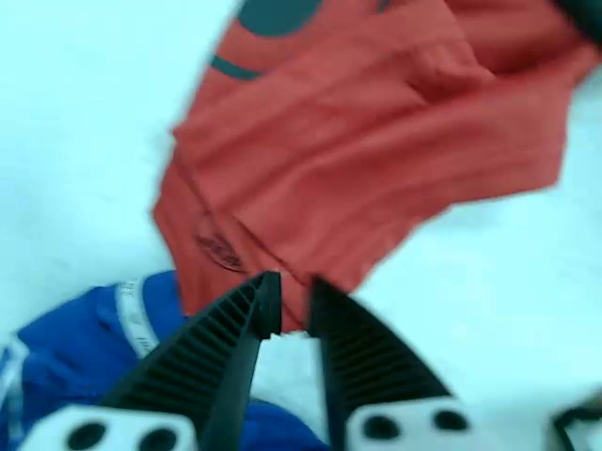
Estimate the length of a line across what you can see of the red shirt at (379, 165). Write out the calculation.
Real span ≈ 14.7 cm
Opposite edges: (167, 165), (560, 165)
Span in the image = 560 - 167 = 393 px
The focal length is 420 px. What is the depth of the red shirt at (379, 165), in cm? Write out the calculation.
Depth = focal length * real span / span in the image = 420 * 14.7 / 393 = 15.7 cm
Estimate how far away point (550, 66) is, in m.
0.150
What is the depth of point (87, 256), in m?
0.207
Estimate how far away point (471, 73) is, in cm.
15.1
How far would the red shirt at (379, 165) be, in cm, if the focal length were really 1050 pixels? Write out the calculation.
Depth = focal length * real span / span in the image = 1050 * 14.7 / 393 = 39.3 cm
